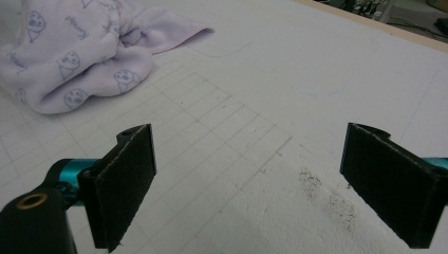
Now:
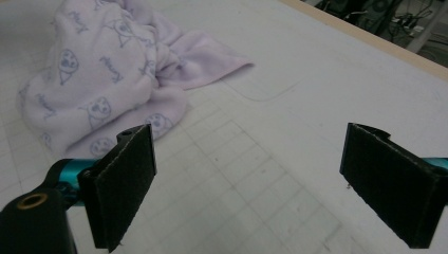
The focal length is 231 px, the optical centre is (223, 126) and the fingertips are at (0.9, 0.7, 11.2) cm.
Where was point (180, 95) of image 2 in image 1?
[145, 53]
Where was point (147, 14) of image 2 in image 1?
out of view
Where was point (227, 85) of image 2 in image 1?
[190, 48]
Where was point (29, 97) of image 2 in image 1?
[1, 58]
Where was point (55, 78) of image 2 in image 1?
[24, 37]
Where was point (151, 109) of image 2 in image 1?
[118, 65]
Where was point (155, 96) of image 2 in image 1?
[121, 53]
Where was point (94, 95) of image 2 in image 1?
[63, 51]
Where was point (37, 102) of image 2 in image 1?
[9, 59]
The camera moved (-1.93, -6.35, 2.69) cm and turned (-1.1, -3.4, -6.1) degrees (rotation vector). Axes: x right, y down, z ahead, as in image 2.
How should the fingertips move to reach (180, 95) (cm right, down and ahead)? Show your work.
In image 1: (145, 53)
Lens distortion: small
Corrected for the turn = (145, 53) rotated by (1.1, 3.4, 6.1) degrees = (168, 42)
Shift in y = 42 − 95 = -53 px
Pixels from centre = 42 − 126 = -84 px
Depth = (focal length × move down − pixels from centre × move ahead) ÷ shift = (231 × (-6.35) − (-84) × 2.69) ÷ (-53) = (-1466.85 − (-225.96)) ÷ (-53) = -1240.89 ÷ (-53) = 23.4 cm
Right of the camera = (x − centre x) × depth ÷ focal length = (180 − 223) × 23.4 ÷ 231 = -4.4 cm
Down from the camera = (y − centre y) × depth ÷ focal length = (95 − 126) × 23.4 ÷ 231 = -3.1 cm
Offset = (right, down, depth) − fingertips = (-4.4, -3.1, 23.4) − (0.9, 0.7, 11.2) = (-5.3, -3.8, 12.2) cm
Would closing now pinch that exact spot? no
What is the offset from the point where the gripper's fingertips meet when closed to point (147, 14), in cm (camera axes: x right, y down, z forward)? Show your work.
In image 1: out of view, so can't triangulate
Depth by eye ≈ 28.7 cm
Right of the camera ≈ -9.6 cm
Down from the camera ≈ -14.1 cm
Offset = (right, down, depth) − fingertips = (-9.6, -14.1, 28.7) − (0.9, 0.7, 11.2) = (-10.5, -14.8, 17.5) cm
Would closing now pinch that exact spot? no
